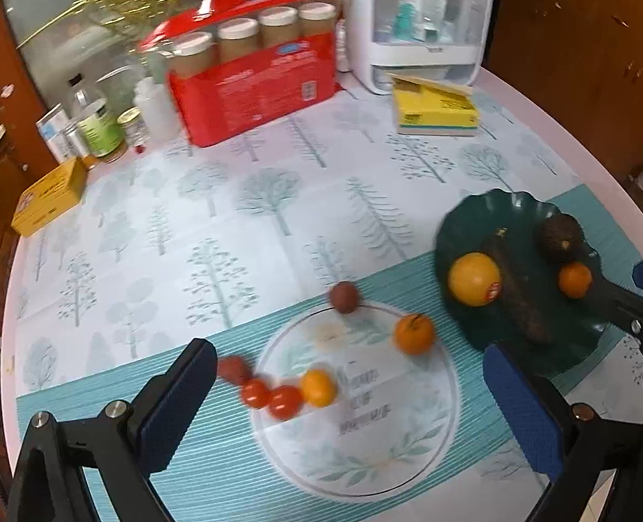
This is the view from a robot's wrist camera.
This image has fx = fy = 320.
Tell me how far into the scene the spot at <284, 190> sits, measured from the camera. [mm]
414 mm

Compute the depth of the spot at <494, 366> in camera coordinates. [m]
0.096 m

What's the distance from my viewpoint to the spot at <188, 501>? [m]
0.224 m

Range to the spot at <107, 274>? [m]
0.367 m

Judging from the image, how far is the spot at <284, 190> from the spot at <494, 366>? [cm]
36.1 cm

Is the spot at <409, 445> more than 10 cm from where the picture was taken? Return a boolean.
true

